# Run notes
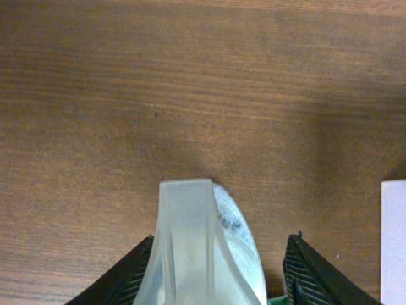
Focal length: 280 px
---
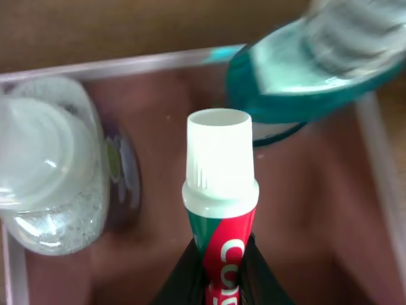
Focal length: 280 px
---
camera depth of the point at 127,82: 23.8 cm
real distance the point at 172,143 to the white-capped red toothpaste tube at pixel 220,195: 16.6 cm
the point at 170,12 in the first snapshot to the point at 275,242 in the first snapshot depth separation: 4.3 cm
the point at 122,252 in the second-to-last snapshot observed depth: 23.2 cm
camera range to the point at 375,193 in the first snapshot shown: 21.7 cm
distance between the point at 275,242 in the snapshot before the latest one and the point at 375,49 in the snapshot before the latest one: 19.4 cm
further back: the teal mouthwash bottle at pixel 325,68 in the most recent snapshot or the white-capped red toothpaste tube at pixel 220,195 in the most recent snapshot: The teal mouthwash bottle
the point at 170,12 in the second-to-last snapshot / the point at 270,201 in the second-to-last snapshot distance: 19.8 cm
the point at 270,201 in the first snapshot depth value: 22.5 cm
